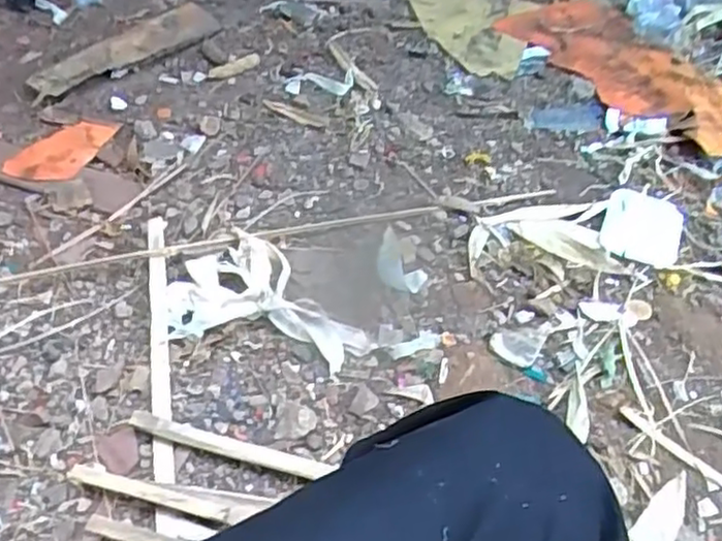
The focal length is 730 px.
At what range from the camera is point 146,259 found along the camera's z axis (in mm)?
1152

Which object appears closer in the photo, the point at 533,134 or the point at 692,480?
the point at 692,480

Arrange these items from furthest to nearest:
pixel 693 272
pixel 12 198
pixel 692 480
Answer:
pixel 12 198 > pixel 693 272 > pixel 692 480

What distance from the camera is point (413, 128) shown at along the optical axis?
1.411 m

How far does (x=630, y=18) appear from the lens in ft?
5.310

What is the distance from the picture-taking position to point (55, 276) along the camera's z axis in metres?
1.129

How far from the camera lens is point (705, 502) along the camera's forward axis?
88.0cm

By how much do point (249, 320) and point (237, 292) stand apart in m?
0.045

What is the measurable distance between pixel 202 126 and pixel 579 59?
0.791 meters

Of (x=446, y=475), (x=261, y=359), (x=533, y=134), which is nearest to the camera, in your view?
(x=446, y=475)

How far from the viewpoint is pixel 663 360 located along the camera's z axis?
102.5cm

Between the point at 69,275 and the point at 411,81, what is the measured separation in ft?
2.556

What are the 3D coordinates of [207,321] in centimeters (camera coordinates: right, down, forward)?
(-21.7, 7.2, 103.7)

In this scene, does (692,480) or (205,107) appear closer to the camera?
(692,480)

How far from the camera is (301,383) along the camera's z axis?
100.4cm

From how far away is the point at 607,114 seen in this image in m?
1.395

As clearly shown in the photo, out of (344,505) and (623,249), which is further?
(623,249)

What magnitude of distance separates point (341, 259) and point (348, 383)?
0.237m

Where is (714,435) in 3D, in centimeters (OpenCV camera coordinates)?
(45.7, 21.3, 94.9)

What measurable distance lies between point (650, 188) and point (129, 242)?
0.884m

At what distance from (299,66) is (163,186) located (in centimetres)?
43.4

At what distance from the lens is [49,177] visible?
1.320 m

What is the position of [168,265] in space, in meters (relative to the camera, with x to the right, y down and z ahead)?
(-0.300, -0.007, 1.148)
